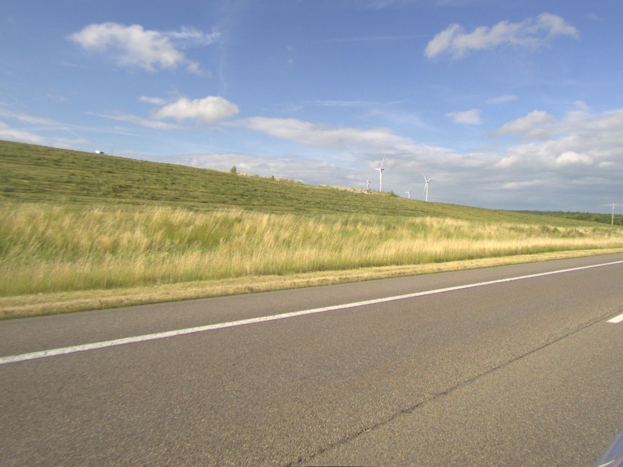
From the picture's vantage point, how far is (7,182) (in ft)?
100

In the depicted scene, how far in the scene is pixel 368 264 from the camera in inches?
651

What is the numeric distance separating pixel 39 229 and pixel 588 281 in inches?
811

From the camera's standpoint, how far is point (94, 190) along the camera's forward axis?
110 feet

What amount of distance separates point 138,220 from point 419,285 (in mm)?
16820

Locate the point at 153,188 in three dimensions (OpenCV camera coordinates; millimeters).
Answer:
(-15887, -4394, 39964)

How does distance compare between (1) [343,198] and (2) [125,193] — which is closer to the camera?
(2) [125,193]

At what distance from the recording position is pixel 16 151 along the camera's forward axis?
5239 centimetres

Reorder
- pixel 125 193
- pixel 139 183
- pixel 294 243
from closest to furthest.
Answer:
pixel 294 243 < pixel 125 193 < pixel 139 183

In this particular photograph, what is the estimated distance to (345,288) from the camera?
33.7ft

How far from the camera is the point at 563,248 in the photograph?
30.2 meters

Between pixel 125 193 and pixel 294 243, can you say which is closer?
pixel 294 243

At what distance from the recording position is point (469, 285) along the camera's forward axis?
416 inches

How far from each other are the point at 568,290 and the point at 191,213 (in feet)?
76.9

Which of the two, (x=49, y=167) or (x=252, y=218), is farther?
(x=49, y=167)

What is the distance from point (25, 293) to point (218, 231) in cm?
1285

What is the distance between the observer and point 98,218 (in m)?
21.1

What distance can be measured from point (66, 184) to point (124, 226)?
1672 cm

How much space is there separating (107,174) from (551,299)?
1829 inches

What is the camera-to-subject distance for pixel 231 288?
1000 cm

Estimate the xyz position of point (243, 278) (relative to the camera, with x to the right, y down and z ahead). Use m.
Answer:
(-2.13, 1.36, 12.43)

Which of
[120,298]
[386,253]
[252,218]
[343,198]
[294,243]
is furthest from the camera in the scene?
[343,198]

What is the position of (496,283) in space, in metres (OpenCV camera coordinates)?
(5.41, 1.40, 11.03)
